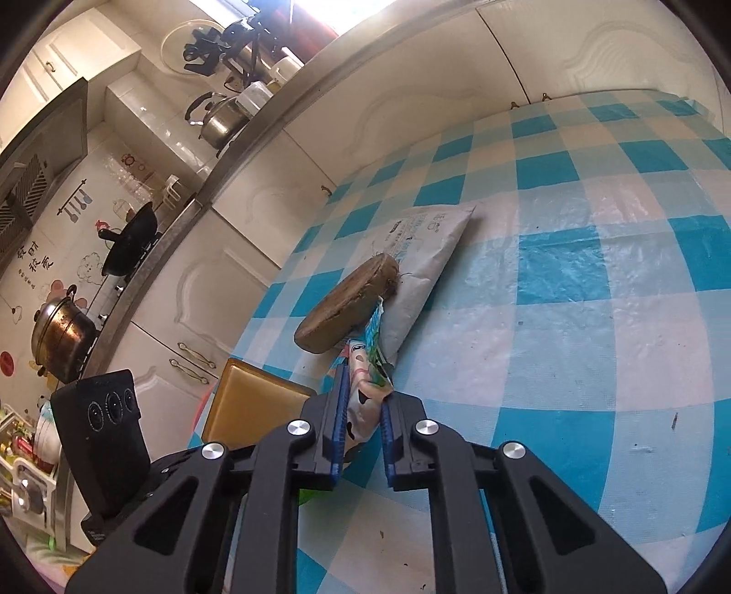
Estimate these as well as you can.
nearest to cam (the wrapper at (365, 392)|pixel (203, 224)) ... the wrapper at (365, 392)
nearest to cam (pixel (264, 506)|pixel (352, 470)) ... pixel (264, 506)
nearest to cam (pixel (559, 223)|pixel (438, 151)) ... pixel (559, 223)
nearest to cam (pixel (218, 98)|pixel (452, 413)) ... pixel (452, 413)
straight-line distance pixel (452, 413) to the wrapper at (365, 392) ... 0.052 m
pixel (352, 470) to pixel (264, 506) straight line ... 0.101 m
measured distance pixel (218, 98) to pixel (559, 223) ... 1.040 m
